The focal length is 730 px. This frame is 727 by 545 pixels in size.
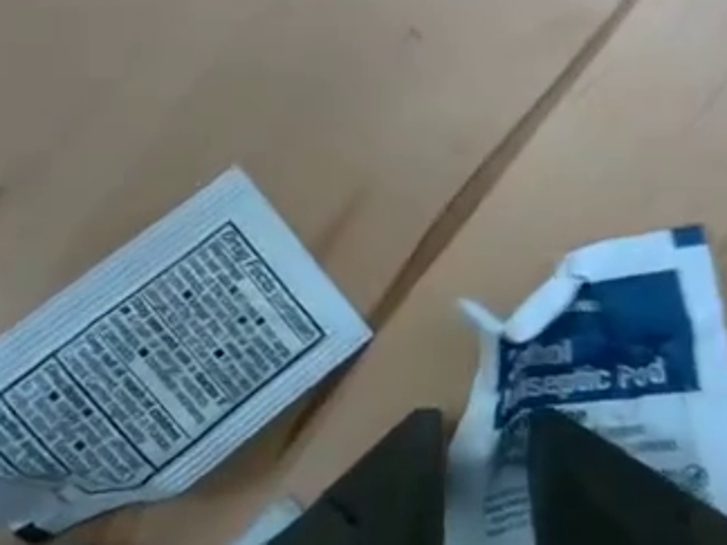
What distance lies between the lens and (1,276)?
0.107m

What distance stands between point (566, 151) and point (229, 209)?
0.049 metres

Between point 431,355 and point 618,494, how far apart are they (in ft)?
0.126

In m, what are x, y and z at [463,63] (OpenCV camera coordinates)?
(0.014, -0.030, 0.104)

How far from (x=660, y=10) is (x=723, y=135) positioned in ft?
0.067

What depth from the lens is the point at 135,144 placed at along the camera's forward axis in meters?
0.106

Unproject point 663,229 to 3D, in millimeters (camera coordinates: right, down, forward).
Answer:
(44, -6, 104)

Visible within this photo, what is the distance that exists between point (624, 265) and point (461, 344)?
0.026 metres

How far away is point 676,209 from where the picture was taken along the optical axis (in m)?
0.104

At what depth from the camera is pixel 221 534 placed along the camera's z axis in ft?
0.352

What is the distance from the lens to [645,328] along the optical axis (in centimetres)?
10.3

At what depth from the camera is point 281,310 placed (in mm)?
103

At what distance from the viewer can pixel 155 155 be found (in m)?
0.106

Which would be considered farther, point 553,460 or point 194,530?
point 194,530

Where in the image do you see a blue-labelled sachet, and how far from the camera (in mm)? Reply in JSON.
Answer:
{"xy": [602, 413], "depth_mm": 103}

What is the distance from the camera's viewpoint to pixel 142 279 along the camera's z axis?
0.098 meters
